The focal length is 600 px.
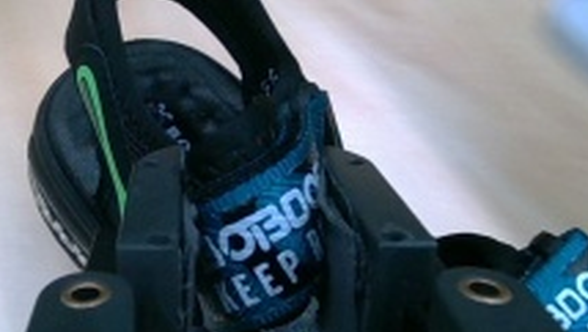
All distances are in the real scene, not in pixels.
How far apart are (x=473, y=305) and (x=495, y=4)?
0.264 m

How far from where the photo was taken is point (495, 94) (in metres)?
0.268

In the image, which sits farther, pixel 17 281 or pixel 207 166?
pixel 17 281

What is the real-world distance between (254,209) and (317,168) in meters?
0.013

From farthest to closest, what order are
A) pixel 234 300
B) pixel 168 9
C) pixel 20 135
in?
1. pixel 168 9
2. pixel 20 135
3. pixel 234 300

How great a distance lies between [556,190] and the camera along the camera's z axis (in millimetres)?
244

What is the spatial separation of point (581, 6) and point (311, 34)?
0.122m

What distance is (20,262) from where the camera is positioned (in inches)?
7.81

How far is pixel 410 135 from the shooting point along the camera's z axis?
250 mm

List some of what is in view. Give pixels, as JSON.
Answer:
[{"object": "sandal", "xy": [166, 97]}]

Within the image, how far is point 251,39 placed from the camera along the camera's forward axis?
13.2 centimetres

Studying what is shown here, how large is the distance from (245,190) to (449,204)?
0.509ft

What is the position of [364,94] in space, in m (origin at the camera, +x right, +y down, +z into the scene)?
(0.028, -0.030, 0.260)

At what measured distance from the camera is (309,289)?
0.307 feet

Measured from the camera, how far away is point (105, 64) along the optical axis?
108 mm

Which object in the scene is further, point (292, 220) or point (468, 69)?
point (468, 69)

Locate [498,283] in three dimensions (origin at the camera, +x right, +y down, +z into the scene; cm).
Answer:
(2.2, 1.3, 7.0)

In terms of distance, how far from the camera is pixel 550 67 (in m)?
0.281
